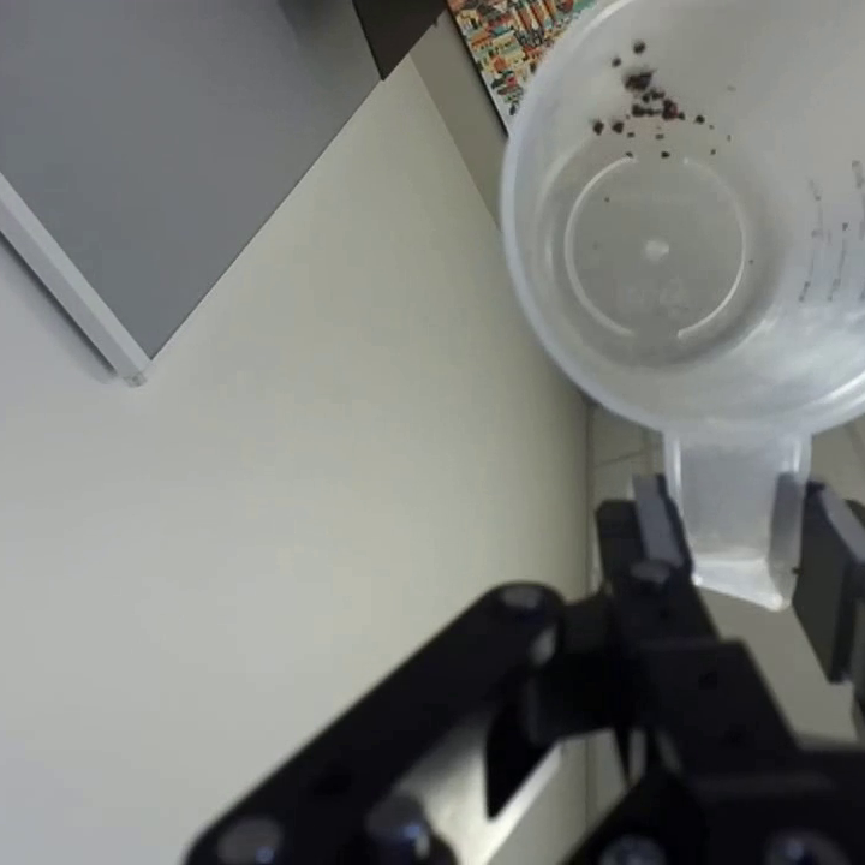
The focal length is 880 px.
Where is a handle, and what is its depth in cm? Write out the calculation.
Location: (738, 487)
Opposite edges: (735, 597), (736, 447)
Size in pixels = √((736 − 735)² + (597 − 447)²) = 150 px
True size ≈ 3.1 cm
Depth = focal length × true size ÷ size in pixels = 880 × 3.1 ÷ 150 = 18.2 cm
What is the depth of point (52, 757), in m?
0.72
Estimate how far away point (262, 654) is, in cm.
103.5
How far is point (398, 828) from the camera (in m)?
0.09
